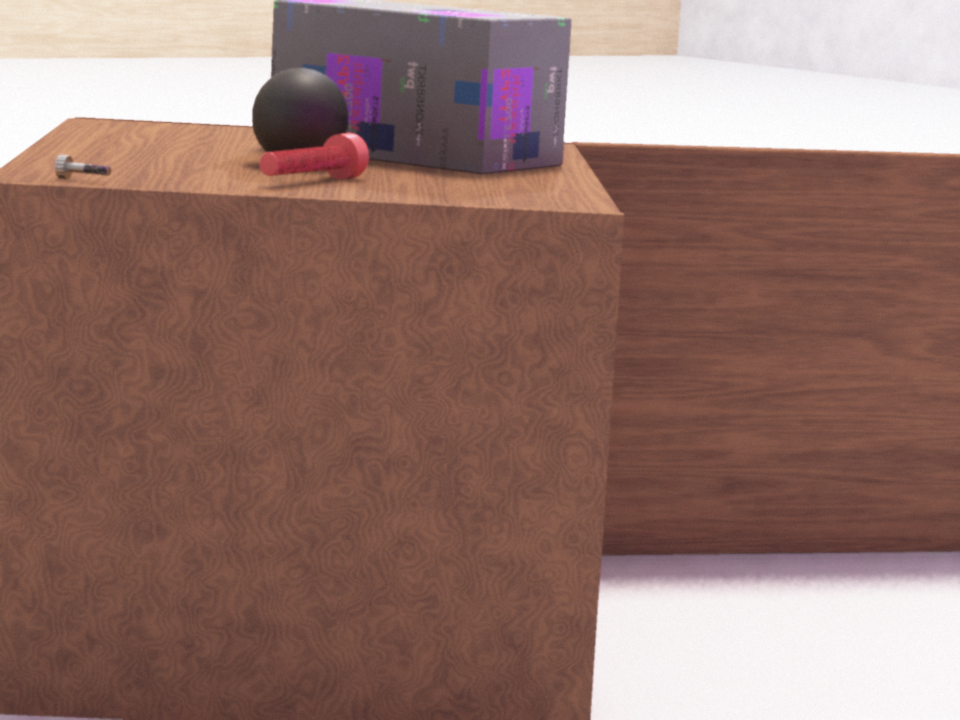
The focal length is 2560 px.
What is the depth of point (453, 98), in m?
1.138
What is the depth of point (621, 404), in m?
1.329
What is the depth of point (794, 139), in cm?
377.1
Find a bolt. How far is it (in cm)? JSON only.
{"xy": [329, 158], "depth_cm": 107.1}
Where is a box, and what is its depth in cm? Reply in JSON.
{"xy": [437, 79], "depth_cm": 114.2}
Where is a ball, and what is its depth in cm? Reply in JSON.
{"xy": [298, 111], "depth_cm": 110.4}
